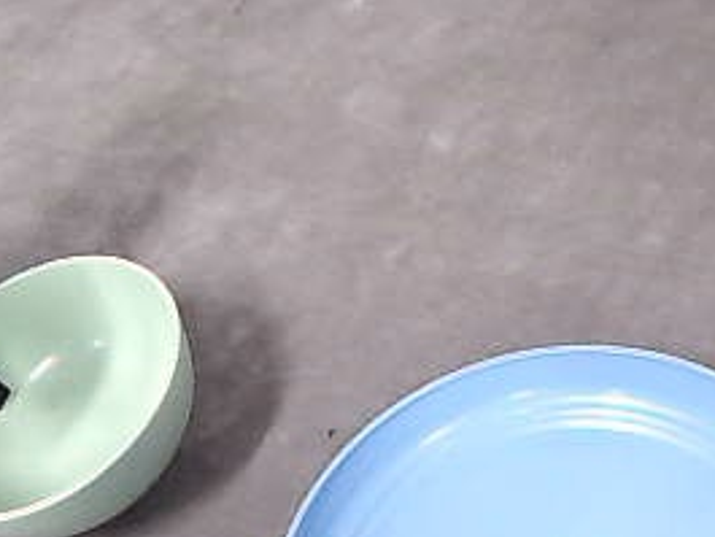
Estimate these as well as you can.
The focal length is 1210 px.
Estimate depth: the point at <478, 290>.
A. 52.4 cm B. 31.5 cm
A
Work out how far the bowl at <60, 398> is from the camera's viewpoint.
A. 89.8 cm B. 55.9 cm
B
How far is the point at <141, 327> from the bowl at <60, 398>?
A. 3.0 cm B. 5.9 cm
B
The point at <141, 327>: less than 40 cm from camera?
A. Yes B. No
B
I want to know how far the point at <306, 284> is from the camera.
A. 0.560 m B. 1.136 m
A
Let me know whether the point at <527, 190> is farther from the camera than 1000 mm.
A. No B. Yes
A
